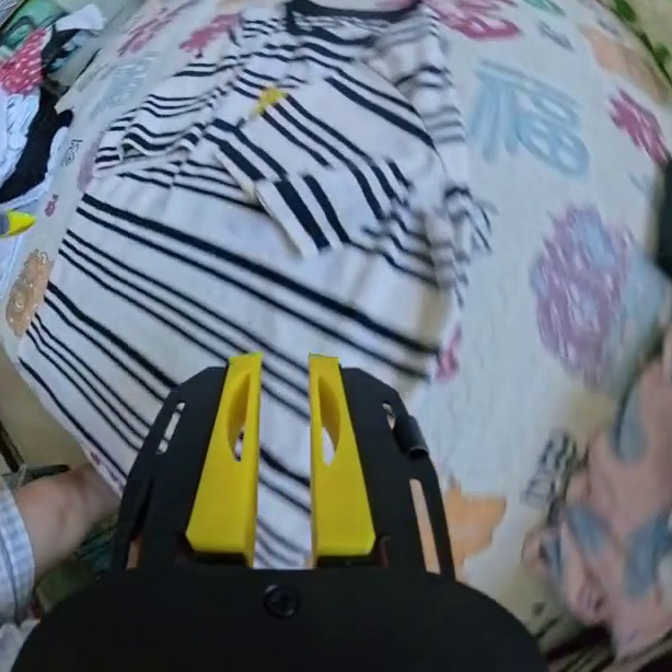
A string stretched from the spot at pixel <549, 436> to the spot at pixel <289, 150> would measure thirty-six centimetres.
A string stretched from the spot at pixel <438, 227> to the spot at pixel <31, 348> would measure sixty centimetres.
A string stretched from the spot at pixel <363, 468> to the spot at pixel <120, 429> would measure thirty-four centimetres.
The spot at pixel <549, 436> is at a depth of twenty-three centimetres.
The spot at pixel <289, 150> lies at roughly twenty-eight centimetres from the camera.
The distance between the lens and the spot at pixel <438, 227> is twenty-six centimetres.
